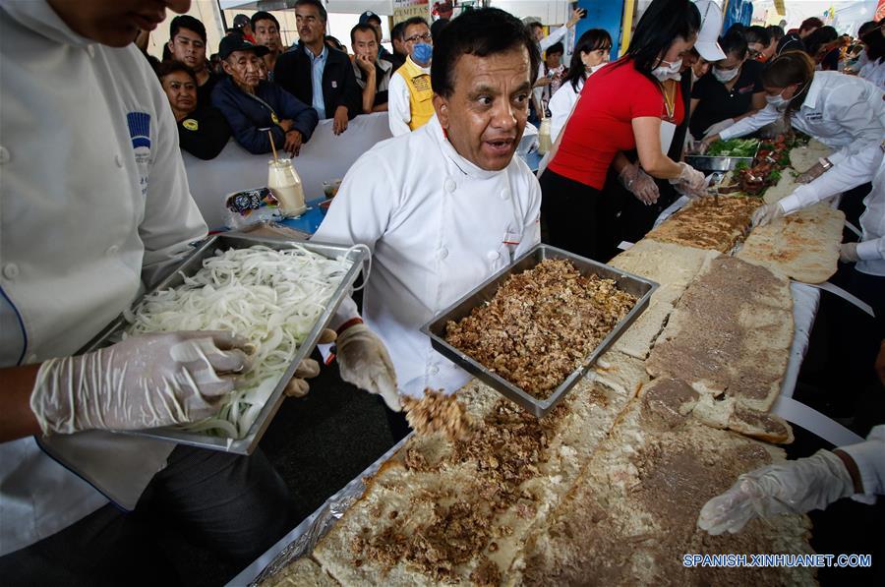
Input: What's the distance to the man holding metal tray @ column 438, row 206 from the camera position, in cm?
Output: 85.2
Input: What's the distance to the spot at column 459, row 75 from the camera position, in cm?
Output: 78.0
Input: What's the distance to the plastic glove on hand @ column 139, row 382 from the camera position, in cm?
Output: 49.4
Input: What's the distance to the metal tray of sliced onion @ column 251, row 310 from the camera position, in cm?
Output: 63.7
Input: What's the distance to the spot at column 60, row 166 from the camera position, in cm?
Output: 54.4
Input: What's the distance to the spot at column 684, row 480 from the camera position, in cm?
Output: 65.5
